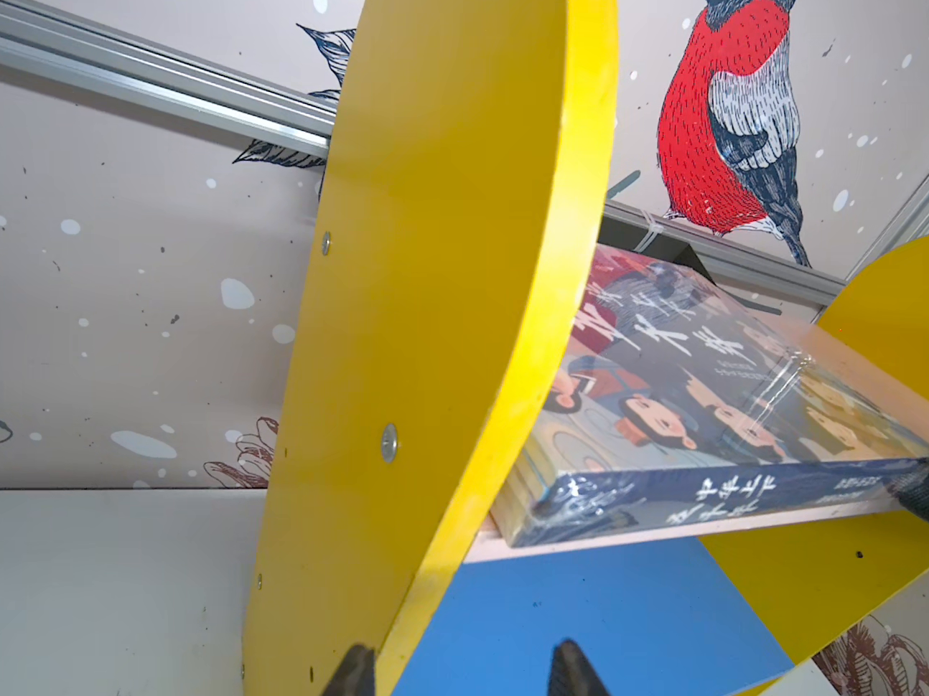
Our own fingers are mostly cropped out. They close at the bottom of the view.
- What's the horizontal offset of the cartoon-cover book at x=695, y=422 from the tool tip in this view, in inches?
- right by 3in
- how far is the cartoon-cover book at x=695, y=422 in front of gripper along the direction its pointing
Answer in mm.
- ~75mm
